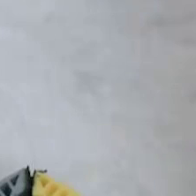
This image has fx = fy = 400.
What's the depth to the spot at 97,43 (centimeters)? 21.8
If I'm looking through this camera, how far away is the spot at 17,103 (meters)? 0.213
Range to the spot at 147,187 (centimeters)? 18.9
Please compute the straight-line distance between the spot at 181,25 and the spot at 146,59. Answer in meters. 0.025
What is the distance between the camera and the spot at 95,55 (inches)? 8.5
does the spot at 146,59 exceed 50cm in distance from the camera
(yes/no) No.
